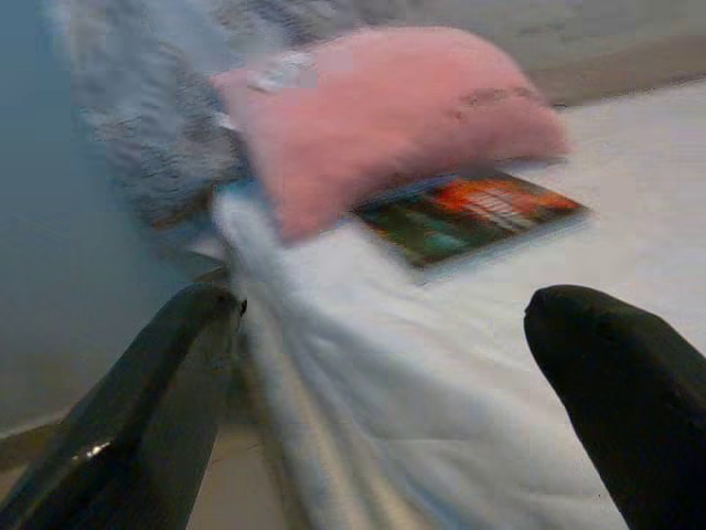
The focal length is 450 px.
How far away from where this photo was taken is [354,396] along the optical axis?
342 millimetres

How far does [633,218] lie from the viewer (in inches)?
18.55

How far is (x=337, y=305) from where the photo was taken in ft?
1.280

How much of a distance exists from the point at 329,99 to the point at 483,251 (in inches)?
9.73

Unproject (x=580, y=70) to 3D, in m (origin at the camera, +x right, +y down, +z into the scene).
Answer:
(0.437, -0.365, 0.857)

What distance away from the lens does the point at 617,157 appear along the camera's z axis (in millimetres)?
615

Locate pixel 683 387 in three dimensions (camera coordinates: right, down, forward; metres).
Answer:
(0.046, 0.018, 0.062)

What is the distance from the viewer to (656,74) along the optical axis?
92.1cm

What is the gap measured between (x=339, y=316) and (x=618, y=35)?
86.4 centimetres

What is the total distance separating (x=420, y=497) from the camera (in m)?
0.285

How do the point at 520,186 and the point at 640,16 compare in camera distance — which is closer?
the point at 520,186

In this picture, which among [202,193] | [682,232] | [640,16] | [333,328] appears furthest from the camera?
[640,16]

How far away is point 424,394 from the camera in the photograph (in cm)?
29.3

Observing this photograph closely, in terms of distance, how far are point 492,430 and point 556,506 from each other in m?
0.047

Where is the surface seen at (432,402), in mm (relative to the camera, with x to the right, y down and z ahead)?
(51, 91, 287)

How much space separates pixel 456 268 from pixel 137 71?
48.8cm

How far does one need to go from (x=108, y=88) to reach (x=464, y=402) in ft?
1.906

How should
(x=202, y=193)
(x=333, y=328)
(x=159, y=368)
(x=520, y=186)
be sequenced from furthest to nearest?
(x=202, y=193), (x=520, y=186), (x=333, y=328), (x=159, y=368)

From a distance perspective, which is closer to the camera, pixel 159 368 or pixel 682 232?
pixel 159 368

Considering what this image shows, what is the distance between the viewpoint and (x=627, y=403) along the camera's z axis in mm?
71

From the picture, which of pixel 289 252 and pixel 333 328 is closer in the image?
pixel 333 328

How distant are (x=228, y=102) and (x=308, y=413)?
1.300 ft

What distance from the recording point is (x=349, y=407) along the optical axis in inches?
13.62
